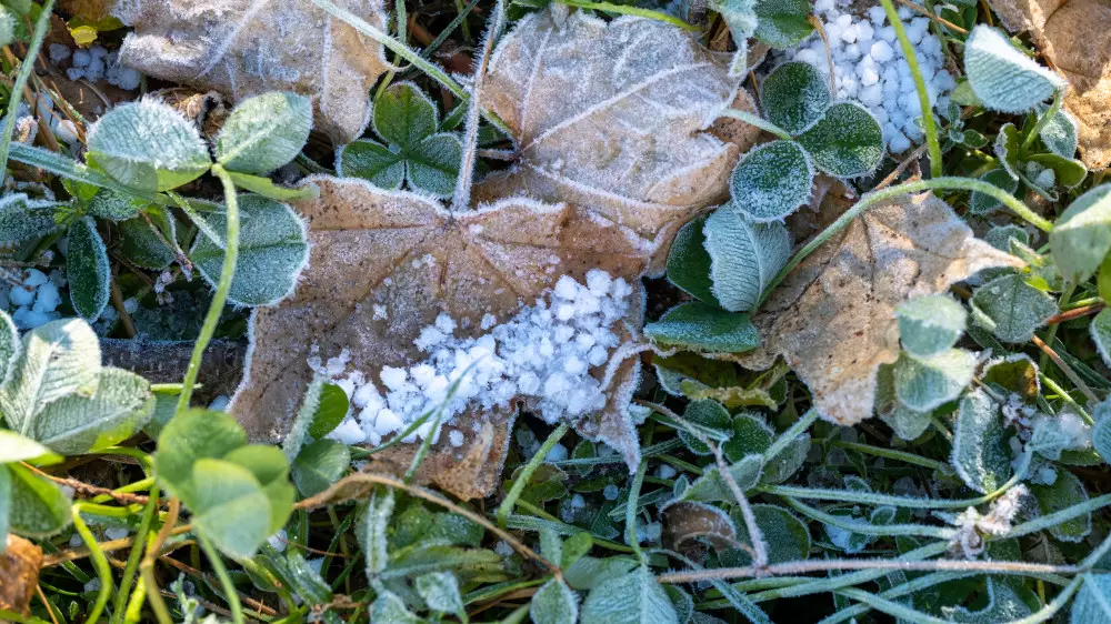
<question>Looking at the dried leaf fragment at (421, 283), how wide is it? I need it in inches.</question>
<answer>3.0</answer>
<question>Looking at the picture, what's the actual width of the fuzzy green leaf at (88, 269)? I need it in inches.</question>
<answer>0.3</answer>
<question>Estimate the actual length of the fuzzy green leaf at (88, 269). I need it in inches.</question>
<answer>0.8</answer>
